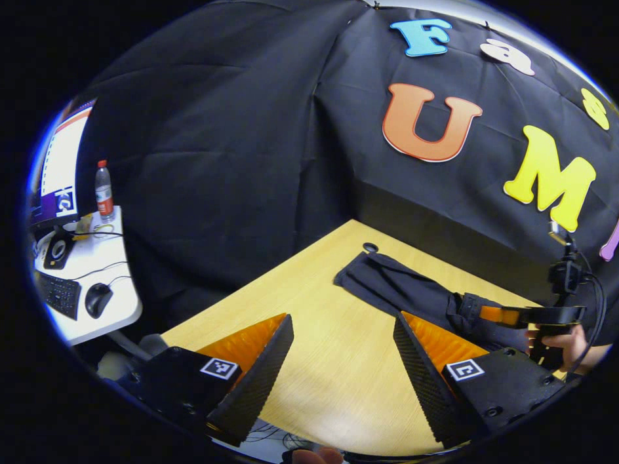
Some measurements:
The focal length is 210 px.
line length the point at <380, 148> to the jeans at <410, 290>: 19.4 inches
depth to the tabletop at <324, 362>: 11.2 inches
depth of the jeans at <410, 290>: 17.4 inches
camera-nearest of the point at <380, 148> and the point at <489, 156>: the point at <489, 156>
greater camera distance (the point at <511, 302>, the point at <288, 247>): the point at <288, 247>
